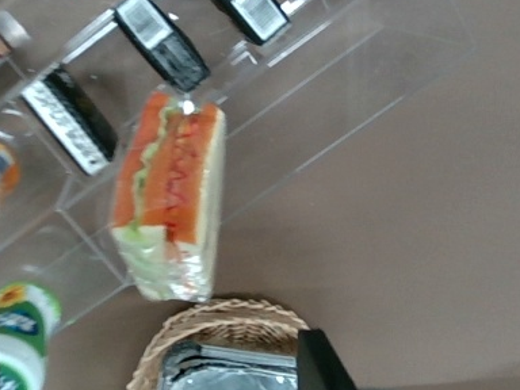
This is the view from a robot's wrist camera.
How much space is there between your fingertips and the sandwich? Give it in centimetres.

11.8 centimeters

